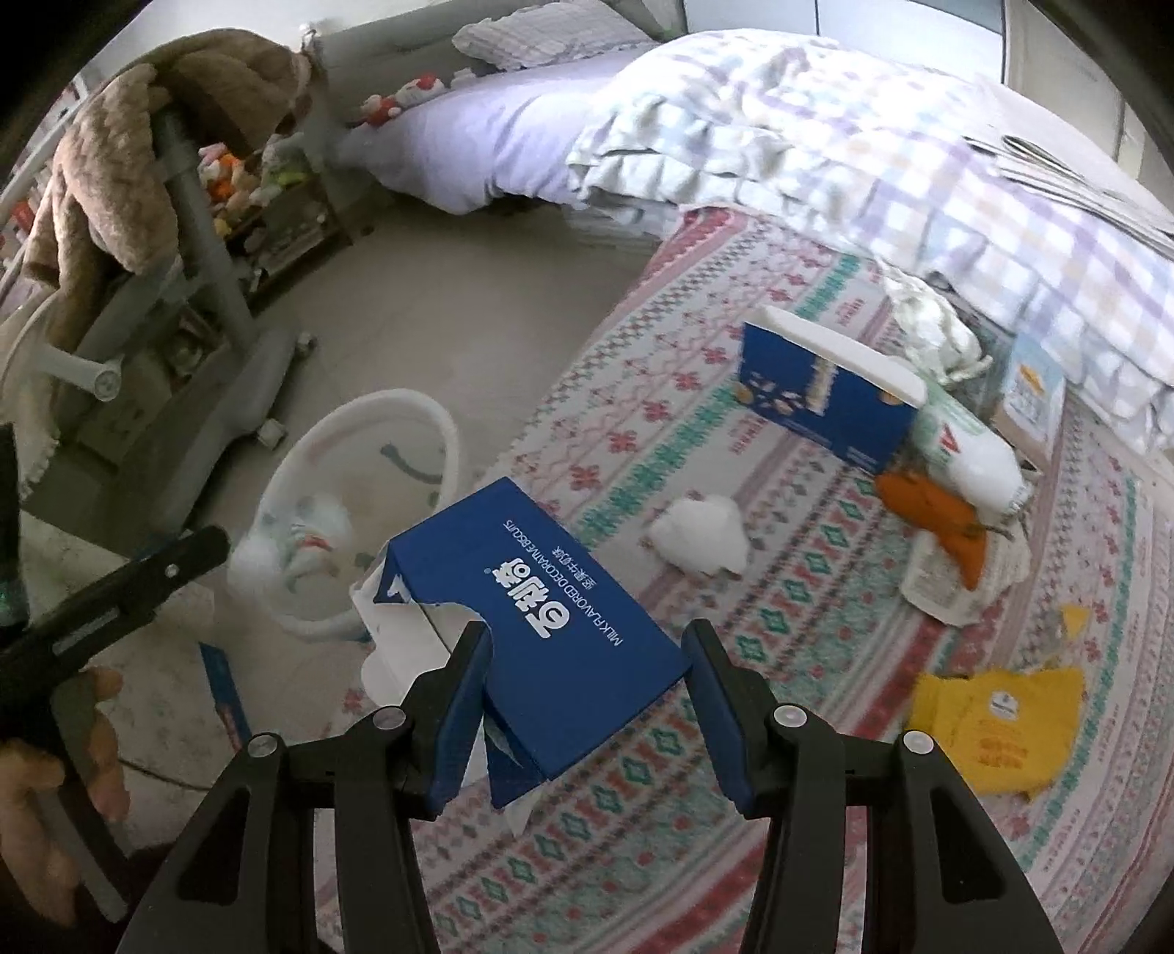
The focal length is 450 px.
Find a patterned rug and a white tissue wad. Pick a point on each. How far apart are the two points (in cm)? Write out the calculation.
Patterned rug: pixel (808, 632), depth ≈ 17.8 cm
White tissue wad: pixel (705, 544), depth ≈ 18.7 cm
Gap in the image plane ≈ 6.1 cm
Depth gap = 18.7 − 17.8 = 0.9 cm
Distance = √(gap in the image plane² + depth gap²) = √(6.1² + 0.9²) = 6.2 cm
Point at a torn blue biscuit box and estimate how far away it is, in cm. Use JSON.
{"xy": [540, 624], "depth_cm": 11.1}
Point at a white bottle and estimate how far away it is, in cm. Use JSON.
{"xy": [969, 456], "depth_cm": 15.5}
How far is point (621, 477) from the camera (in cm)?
22.8
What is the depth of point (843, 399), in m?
0.181
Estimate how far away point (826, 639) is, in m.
0.174
